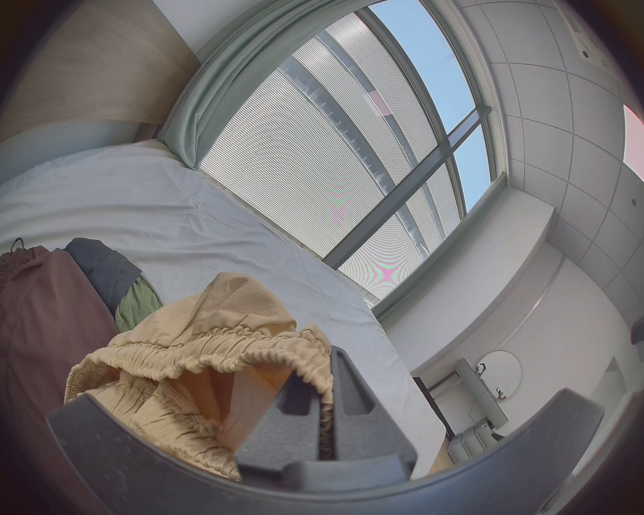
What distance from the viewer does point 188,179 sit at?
0.654m

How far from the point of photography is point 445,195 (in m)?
1.624

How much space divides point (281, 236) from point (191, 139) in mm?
793

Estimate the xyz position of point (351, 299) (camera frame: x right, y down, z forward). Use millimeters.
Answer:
(219, 307, 1258)

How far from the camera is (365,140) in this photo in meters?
1.133

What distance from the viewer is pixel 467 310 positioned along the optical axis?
149.6 centimetres

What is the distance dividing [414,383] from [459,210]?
6.782ft

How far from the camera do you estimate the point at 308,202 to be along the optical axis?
50.26 inches

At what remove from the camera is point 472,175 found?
1617mm

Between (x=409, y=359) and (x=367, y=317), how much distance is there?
1.064 metres

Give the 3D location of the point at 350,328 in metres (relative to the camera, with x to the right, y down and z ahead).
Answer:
(0.149, 0.368, 0.856)

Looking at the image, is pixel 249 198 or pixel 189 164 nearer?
pixel 189 164

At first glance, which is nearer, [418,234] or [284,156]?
[284,156]

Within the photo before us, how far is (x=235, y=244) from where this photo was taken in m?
0.622

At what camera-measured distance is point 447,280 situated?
178.1 centimetres

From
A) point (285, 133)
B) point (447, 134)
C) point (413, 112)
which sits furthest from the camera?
point (447, 134)

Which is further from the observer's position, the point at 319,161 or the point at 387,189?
the point at 387,189

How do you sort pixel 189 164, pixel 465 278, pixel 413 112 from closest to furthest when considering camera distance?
pixel 189 164, pixel 413 112, pixel 465 278

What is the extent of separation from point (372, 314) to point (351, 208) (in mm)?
922

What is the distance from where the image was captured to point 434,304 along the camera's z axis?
5.769ft

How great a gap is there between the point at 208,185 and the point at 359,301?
1341mm

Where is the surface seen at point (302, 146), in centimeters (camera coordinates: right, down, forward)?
(-12.8, -73.6, 102.0)

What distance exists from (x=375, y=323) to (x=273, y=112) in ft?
5.313
